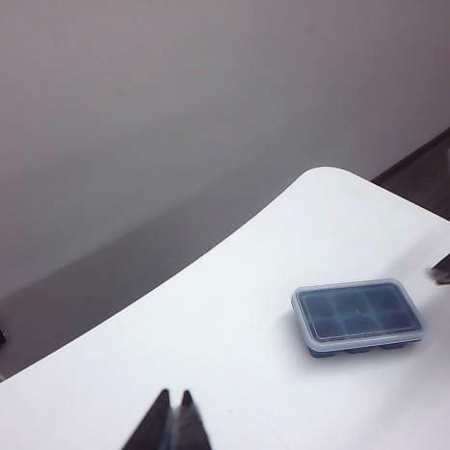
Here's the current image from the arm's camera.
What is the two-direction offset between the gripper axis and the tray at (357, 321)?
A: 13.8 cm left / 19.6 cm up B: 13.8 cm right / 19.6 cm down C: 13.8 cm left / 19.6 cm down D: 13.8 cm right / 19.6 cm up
B
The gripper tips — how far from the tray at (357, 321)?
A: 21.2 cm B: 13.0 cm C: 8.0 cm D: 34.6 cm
D
